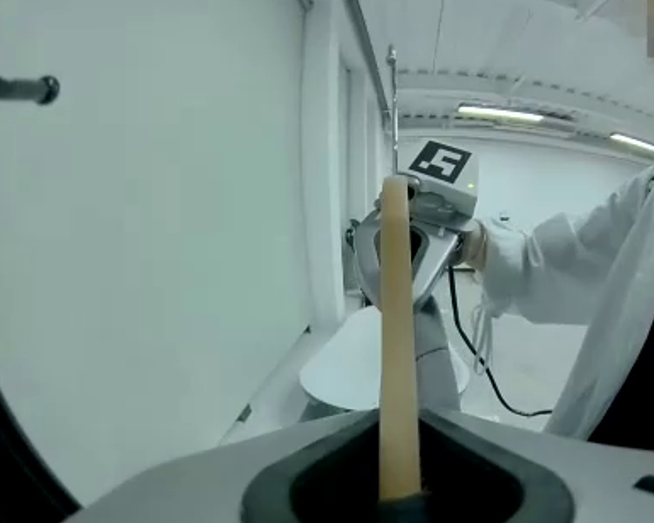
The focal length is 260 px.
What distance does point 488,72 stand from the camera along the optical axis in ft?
7.67

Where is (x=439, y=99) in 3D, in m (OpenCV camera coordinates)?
(1.574, -2.564, 3.384)

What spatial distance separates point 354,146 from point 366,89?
674 millimetres

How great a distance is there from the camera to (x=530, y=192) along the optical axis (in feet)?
11.96

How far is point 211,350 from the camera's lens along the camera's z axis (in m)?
0.86

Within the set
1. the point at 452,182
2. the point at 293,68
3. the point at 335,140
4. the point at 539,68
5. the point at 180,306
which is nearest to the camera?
the point at 452,182

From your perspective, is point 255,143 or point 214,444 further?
point 255,143

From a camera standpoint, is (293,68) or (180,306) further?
(293,68)

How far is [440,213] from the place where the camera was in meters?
0.23

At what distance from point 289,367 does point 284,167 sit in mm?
1074

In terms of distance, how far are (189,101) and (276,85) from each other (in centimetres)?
62.2

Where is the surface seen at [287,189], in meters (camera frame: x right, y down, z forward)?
(-0.219, -0.391, 1.419)

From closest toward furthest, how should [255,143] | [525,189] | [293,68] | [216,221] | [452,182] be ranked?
[452,182] < [216,221] < [255,143] < [293,68] < [525,189]

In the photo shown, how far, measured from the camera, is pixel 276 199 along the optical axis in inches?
51.40

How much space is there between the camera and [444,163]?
0.772ft

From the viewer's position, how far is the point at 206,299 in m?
0.86

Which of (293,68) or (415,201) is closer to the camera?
(415,201)

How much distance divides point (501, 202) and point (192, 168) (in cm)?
474.1

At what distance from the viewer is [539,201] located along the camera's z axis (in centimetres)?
360.4

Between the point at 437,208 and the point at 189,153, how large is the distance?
819mm

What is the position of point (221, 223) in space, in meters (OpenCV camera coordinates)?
(-0.382, -0.139, 0.941)

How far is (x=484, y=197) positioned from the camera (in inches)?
156.73

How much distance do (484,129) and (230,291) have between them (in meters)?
4.69
